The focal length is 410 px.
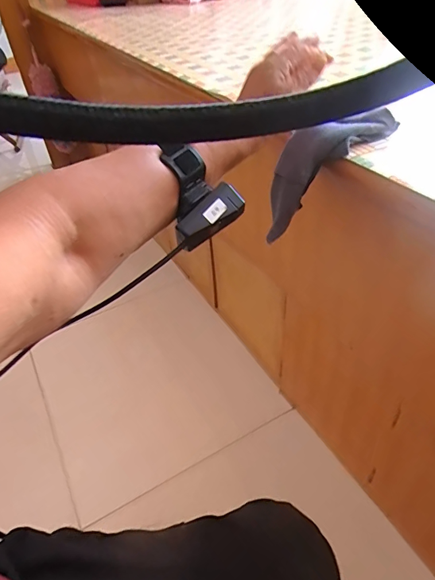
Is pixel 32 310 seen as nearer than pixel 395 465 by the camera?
Yes

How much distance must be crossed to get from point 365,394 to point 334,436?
20.5 cm

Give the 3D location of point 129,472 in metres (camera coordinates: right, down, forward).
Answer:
(-0.272, 0.565, 1.266)

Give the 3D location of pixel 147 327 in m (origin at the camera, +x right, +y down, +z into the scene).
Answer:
(-0.213, 0.112, 1.240)

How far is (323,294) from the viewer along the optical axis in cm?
66.7

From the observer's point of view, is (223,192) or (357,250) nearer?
(223,192)

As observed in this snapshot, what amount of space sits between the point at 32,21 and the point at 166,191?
2.09 meters

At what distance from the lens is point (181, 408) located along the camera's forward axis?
4.109 ft

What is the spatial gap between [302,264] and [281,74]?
1.041 feet

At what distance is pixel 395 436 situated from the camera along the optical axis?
687 mm

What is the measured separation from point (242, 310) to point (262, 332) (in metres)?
0.12

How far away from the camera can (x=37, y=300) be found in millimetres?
263

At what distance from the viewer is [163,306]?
1.26 metres

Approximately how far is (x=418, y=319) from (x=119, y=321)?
0.89 m

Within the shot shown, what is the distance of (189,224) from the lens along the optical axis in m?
0.37

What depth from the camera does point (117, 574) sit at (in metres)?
0.40

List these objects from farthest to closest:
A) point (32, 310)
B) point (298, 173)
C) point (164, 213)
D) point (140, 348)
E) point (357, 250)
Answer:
point (140, 348) > point (357, 250) > point (298, 173) > point (164, 213) > point (32, 310)

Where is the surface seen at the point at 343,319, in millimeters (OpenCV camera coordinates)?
(200, 46, 652)

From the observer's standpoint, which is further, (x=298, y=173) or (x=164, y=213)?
(x=298, y=173)

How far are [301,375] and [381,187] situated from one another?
22.36 inches

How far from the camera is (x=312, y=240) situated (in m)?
0.61

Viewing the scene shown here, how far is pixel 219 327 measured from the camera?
1.28 metres

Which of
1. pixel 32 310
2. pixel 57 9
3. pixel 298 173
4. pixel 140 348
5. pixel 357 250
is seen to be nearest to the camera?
pixel 32 310
